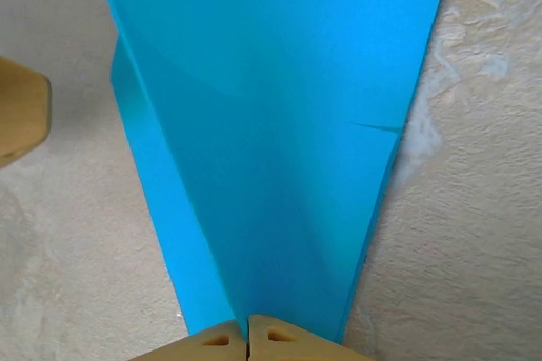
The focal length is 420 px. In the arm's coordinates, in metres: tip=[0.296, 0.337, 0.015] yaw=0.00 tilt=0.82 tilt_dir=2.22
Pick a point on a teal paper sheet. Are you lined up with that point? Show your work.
Teal paper sheet: pixel (269, 53)
Going straight down, the gripper lands at: (258, 334)
Error right in the image ~ 0.006 m
Error up in the image ~ 0.067 m
Image right, in the arm's axes = (cos(yaw), sin(yaw)) = (cos(0.00), sin(0.00)) = (1.000, 0.000)
Image up, in the arm's axes = (-sin(yaw), cos(yaw)) = (0.000, 1.000)
Move = error right * image right + error up * image up = 0.006 * (1.000, 0.000) + 0.067 * (0.000, 1.000) = (0.006, 0.067) m
New position = tip + move = (0.296, 0.337) + (0.006, 0.067) = (0.302, 0.404) m
Length of the move = sqrt(0.006**2 + 0.067**2) = 0.067 m
Lined up (within 0.02 m)? 0.067 >= 0.02, so no
